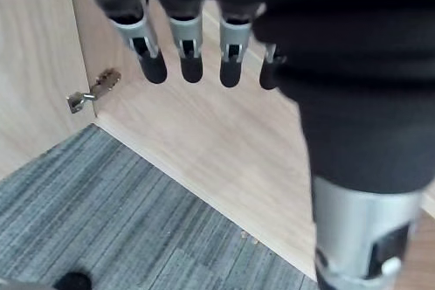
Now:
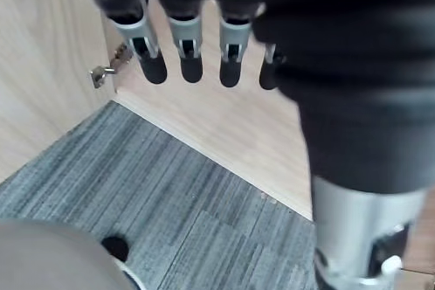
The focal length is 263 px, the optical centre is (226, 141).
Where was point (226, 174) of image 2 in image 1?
[206, 209]
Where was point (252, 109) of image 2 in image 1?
[237, 143]
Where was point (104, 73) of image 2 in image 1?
[83, 99]
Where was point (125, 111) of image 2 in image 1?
[105, 135]
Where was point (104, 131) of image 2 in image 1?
[80, 156]
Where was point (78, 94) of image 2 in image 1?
[52, 119]
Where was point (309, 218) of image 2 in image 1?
[291, 261]
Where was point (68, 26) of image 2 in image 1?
[41, 54]
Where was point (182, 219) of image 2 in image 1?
[154, 256]
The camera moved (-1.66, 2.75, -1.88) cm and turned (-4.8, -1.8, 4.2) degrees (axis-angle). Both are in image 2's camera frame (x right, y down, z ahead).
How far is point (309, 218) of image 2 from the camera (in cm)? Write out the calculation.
Same point in image 1: (291, 261)
Lens distortion: small
Corrected for the turn = (291, 261) rotated by (4.8, 1.8, -4.2) degrees = (305, 231)
Parallax in y = 231 - 218 = 13 px
Pixels from centre = 231 - 141 = 90 px
Depth = (focal length · move down - pixels from centre · move ahead) / parallax = (263 · 2.75 - 90 · (-1.88)) / 13 = (723.25 - (-169.2)) / 13 = 892.45 / 13 = 68.7 cm
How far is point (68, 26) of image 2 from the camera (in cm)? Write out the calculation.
Same point in image 1: (41, 54)
Lens distortion: small
Corrected for the turn = (41, 54) rotated by (4.8, 1.8, -4.2) degrees = (41, 45)
Parallax in x = 41 - 68 = -27 px
Pixels from centre = 41 - 226 = -185 px
Depth = (focal length · move right - pixels from centre · move ahead) / parallax = (263 · (-1.66) - (-185) · (-1.88)) / (-27) = (-436.58 - 347.8) / (-27) = -784.38 / (-27) = 29.1 cm
